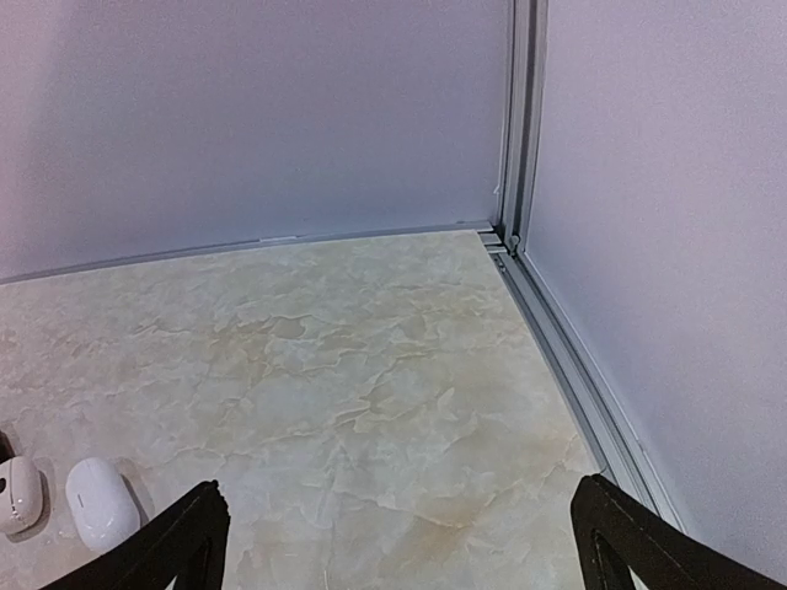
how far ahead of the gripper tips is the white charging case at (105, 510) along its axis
4.4 cm
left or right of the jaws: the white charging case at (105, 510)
left
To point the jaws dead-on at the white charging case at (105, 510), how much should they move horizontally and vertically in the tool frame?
left 16.2 cm / down 9.5 cm
